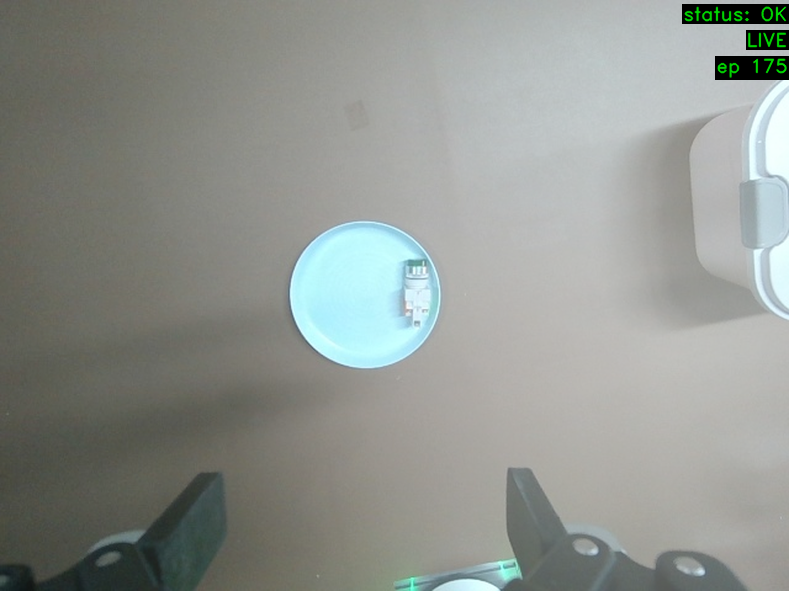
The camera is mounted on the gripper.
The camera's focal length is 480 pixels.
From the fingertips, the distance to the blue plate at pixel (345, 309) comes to 0.448 meters.
